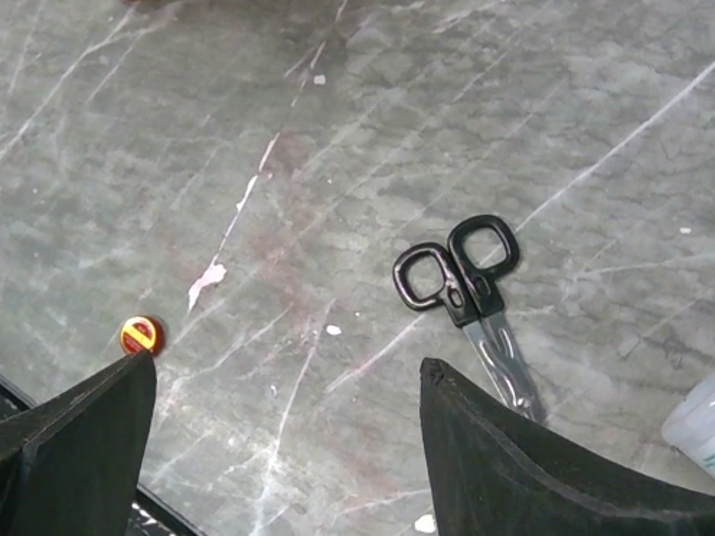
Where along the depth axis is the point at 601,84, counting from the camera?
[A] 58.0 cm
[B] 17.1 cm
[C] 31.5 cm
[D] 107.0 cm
[C] 31.5 cm
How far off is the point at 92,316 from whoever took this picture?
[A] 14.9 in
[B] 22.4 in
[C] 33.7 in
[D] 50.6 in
[A] 14.9 in
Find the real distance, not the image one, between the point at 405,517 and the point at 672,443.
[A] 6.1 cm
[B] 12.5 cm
[B] 12.5 cm
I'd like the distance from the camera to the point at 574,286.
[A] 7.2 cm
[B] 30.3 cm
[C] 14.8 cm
[B] 30.3 cm
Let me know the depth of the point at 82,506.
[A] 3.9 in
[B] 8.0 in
[A] 3.9 in
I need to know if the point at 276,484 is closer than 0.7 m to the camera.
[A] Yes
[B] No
[A] Yes
